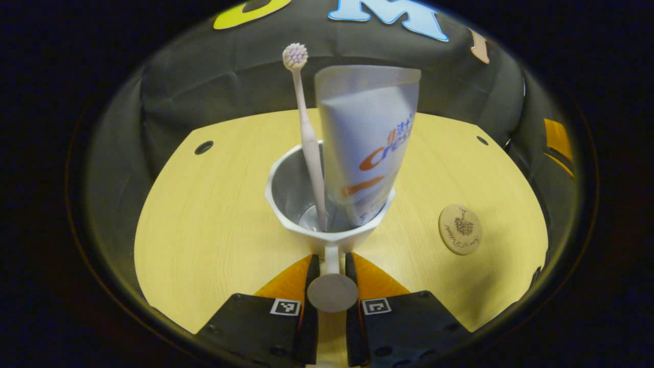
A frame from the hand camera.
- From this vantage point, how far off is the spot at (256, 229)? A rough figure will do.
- From the look of it, the spot at (256, 229) is 192 mm from the camera.
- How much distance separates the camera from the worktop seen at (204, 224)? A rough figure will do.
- In camera coordinates, the worktop seen at (204, 224) has a depth of 190 mm.
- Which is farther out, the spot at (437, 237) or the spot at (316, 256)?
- Looking at the spot at (437, 237) and the spot at (316, 256), the one further back is the spot at (437, 237).
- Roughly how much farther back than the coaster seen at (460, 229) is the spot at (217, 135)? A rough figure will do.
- How much farther the spot at (217, 135) is than the coaster seen at (460, 229) from the camera: 167 mm.
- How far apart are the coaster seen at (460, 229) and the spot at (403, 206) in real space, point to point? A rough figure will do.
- The distance separating the coaster seen at (460, 229) and the spot at (403, 206) is roughly 109 mm.
